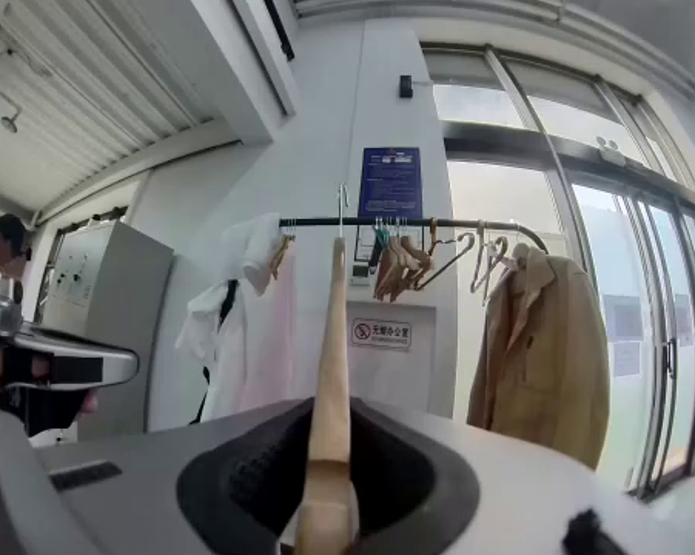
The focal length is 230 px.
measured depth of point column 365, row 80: 153 cm
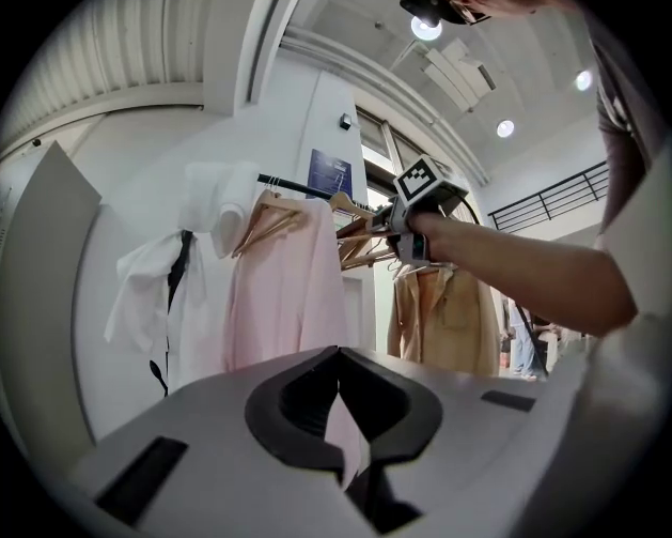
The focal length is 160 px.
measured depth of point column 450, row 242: 20 cm
